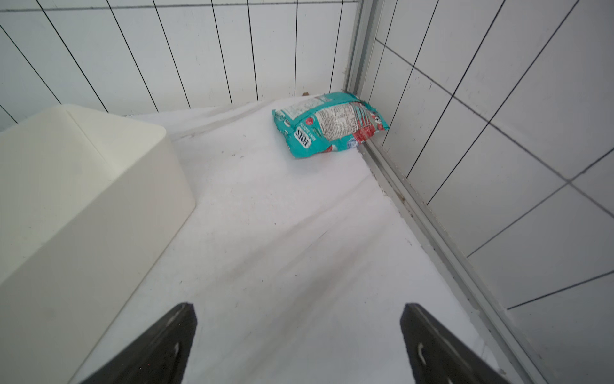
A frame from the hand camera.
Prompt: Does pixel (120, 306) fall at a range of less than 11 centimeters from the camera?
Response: No.

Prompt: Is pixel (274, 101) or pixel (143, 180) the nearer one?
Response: Pixel (143, 180).

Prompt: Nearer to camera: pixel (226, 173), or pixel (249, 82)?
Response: Pixel (226, 173).

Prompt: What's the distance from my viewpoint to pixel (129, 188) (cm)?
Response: 16.4 centimeters.

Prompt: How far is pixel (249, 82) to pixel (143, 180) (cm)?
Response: 29.5 centimeters.

